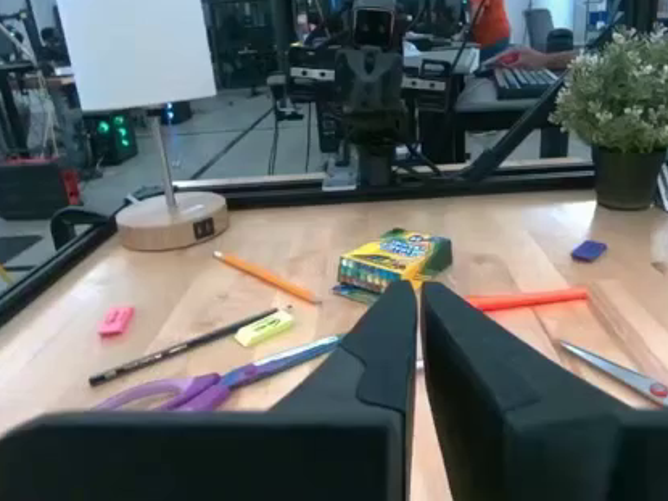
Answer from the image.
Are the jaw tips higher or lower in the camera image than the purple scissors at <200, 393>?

Higher

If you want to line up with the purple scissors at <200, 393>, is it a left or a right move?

Left

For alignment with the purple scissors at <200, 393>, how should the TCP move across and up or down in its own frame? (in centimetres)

13.0 centimetres to the left, 18.5 centimetres down

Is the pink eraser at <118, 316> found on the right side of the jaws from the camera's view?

No

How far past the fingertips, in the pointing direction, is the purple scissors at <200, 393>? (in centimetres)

Approx. 20.2 centimetres

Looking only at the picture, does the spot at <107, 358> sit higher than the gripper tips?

No

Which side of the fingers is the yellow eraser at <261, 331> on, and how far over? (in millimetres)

103 millimetres to the left

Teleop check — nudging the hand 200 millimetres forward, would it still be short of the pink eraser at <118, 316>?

Yes

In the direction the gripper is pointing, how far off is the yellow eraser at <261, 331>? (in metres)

Approx. 0.285 metres

